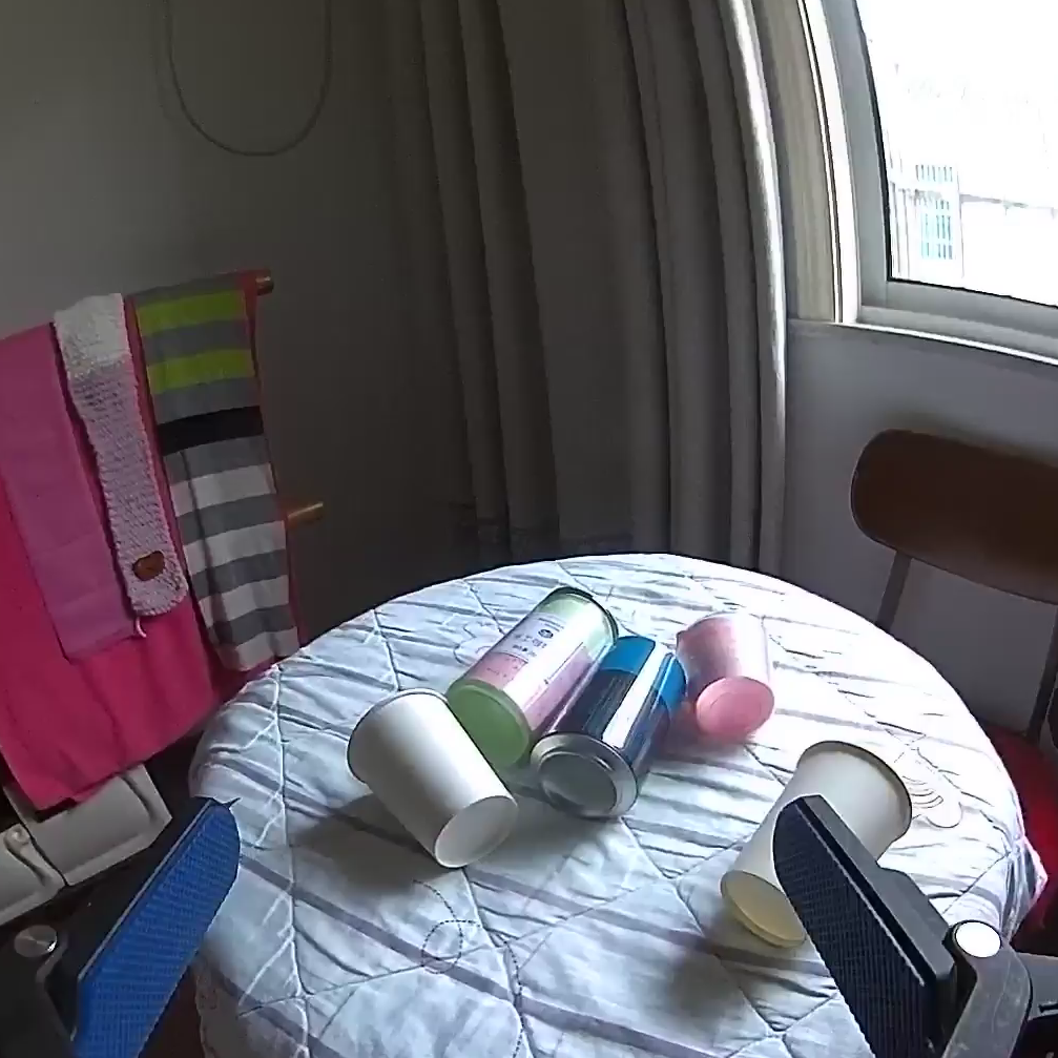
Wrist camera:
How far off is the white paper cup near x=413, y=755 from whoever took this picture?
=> 0.344 meters.
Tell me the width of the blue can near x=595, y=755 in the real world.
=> 0.057 meters.
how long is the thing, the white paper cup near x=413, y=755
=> 0.105 meters.
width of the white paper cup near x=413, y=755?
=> 0.059 meters.
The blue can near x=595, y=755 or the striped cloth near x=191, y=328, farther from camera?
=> The striped cloth.
